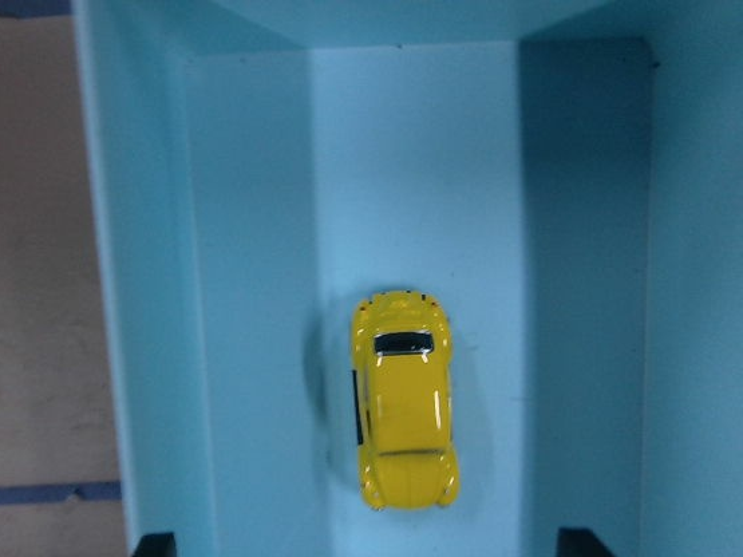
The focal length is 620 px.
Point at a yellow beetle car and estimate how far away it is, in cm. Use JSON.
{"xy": [399, 331], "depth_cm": 26.5}
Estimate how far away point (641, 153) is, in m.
0.292
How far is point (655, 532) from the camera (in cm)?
30.6
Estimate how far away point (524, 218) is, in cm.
29.7
